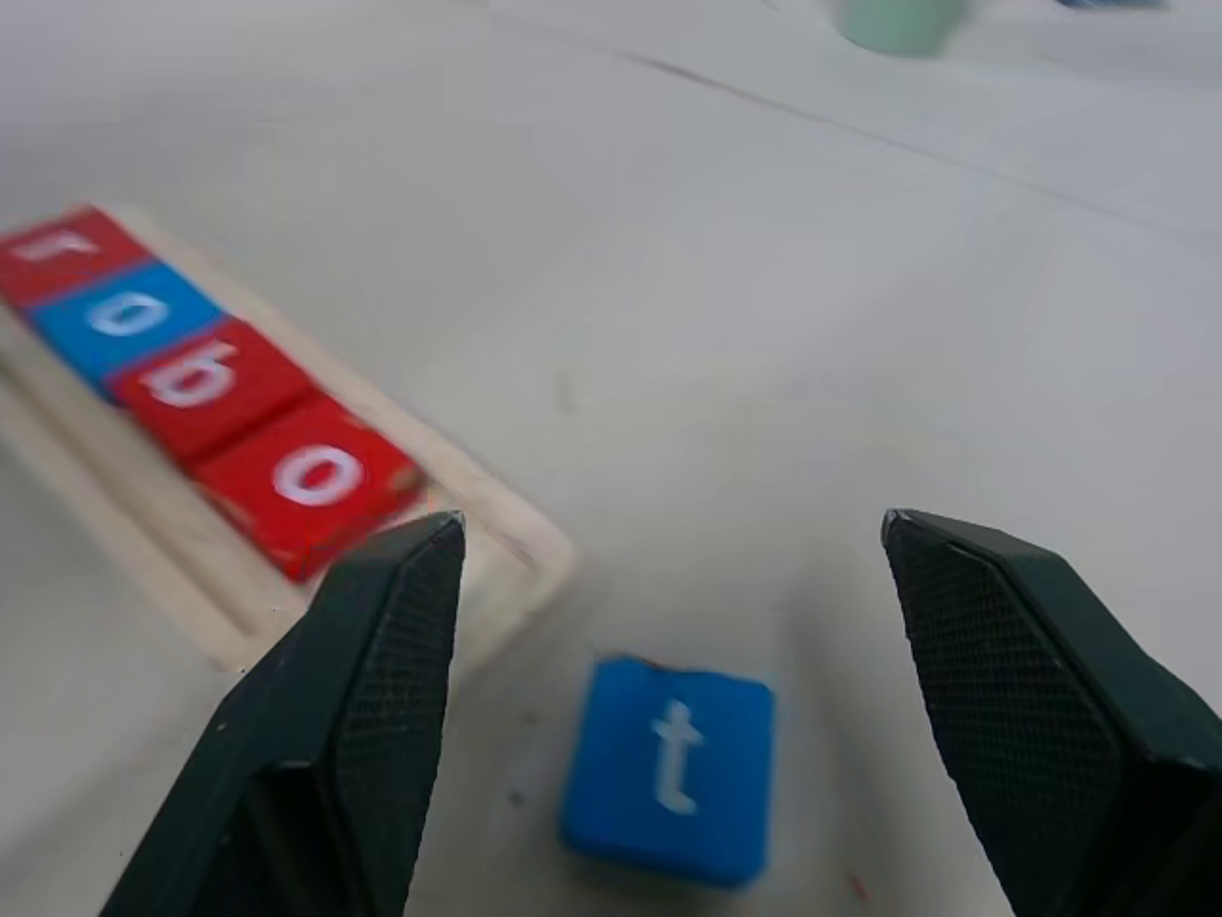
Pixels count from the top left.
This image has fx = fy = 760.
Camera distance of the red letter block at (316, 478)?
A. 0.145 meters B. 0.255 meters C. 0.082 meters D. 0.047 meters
A
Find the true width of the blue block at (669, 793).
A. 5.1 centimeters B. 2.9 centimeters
B
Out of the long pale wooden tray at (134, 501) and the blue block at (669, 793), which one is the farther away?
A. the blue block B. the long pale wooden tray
B
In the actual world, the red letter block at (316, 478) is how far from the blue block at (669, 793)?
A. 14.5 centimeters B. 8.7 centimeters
B
